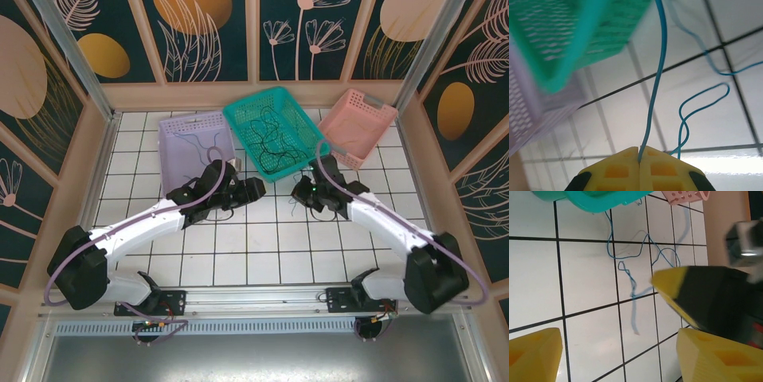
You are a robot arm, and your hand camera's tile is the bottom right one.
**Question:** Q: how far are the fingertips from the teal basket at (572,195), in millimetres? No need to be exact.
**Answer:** 111 mm

